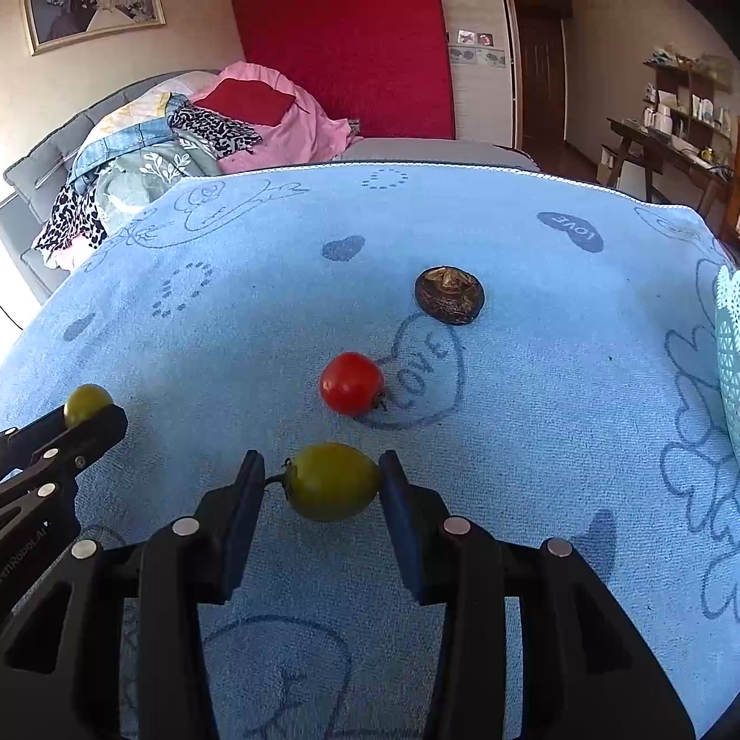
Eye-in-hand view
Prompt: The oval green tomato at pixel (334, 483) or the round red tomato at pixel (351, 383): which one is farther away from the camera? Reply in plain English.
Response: Of the oval green tomato at pixel (334, 483) and the round red tomato at pixel (351, 383), the one farther from the camera is the round red tomato.

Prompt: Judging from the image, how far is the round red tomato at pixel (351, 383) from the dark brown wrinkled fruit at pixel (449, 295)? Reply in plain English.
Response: The estimated distance from the dark brown wrinkled fruit to the round red tomato at pixel (351, 383) is 0.080m.

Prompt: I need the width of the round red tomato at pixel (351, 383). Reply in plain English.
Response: The round red tomato at pixel (351, 383) is roughly 0.028m across.

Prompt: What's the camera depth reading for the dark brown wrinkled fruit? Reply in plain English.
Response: Seen from the camera, the dark brown wrinkled fruit lies at a depth of 0.181m.

